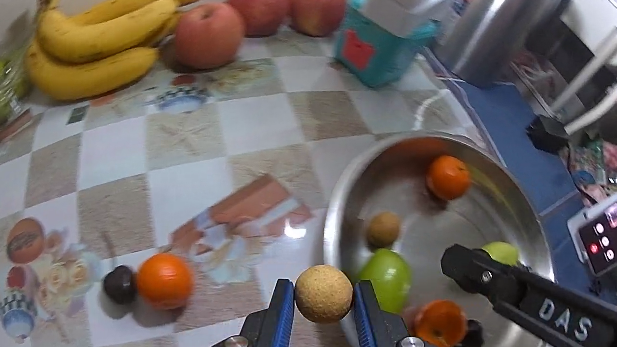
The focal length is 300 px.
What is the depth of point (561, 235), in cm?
29.3
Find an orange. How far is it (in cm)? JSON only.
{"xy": [164, 280], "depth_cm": 15.2}
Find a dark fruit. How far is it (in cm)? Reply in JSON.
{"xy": [118, 282], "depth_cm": 15.4}
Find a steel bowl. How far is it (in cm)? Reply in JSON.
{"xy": [386, 178], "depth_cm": 24.4}
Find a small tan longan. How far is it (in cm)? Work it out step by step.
Location: (321, 288)
Opposite edges: (323, 264), (323, 323)
Apparent size = 323 - 264 = 59 px
Physical size: about 2.5 cm
Distance from the camera = focal length * physical size / apparent size = 300 * 2.5 / 59 = 12.7 cm
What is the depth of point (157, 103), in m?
0.232
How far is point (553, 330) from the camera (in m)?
0.063
